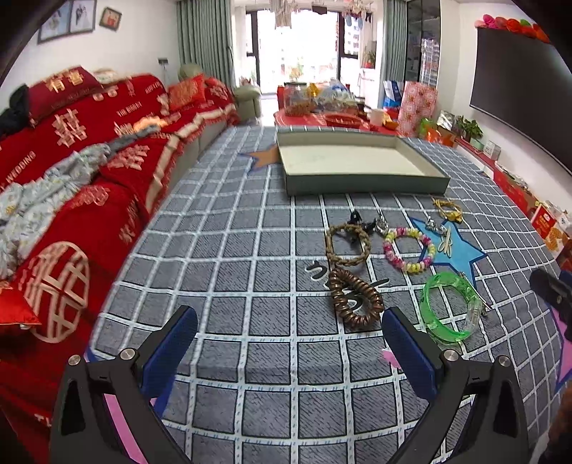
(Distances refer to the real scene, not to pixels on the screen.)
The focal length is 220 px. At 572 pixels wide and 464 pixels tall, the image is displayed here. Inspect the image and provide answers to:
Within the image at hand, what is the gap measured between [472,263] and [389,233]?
4.99 inches

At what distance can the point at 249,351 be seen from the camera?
157 mm

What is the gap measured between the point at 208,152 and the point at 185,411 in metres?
0.47

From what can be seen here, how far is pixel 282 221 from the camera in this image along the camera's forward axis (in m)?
0.27

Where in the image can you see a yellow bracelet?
(449, 209)

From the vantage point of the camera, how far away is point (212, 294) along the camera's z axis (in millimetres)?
195

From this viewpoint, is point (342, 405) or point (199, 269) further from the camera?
point (199, 269)

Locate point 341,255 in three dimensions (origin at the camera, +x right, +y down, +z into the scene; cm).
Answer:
(5.6, 1.1, 22.7)

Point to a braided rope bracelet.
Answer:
[347,245]

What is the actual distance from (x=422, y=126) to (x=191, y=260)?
2.86m

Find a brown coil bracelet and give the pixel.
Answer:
(354, 300)

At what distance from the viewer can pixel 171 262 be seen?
0.732ft

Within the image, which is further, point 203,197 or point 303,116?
point 303,116

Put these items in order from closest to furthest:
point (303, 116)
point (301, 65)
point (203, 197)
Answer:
point (203, 197) → point (303, 116) → point (301, 65)

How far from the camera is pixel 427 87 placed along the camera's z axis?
1691 millimetres

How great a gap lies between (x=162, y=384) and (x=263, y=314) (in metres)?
0.12

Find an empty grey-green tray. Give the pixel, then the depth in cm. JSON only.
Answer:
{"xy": [361, 186], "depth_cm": 29.8}

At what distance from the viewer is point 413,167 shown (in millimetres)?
389

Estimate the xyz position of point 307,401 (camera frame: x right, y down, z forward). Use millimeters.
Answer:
(14, 112, 128)

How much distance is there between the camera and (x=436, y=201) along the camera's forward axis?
0.29 m

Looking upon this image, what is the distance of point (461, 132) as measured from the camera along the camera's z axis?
5.506ft

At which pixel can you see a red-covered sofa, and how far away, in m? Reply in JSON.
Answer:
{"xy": [113, 217], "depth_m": 0.598}

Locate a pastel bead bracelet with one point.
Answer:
(409, 250)
